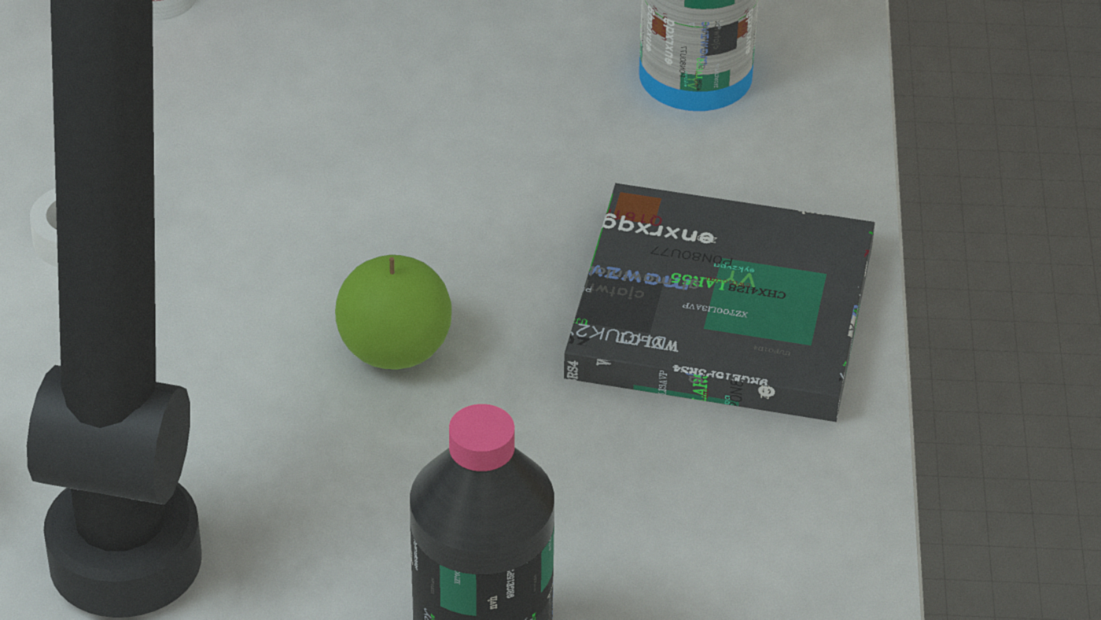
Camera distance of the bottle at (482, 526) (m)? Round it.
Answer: 1.4
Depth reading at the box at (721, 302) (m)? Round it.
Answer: 1.7
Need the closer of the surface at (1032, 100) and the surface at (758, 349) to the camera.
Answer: surface at (758, 349)
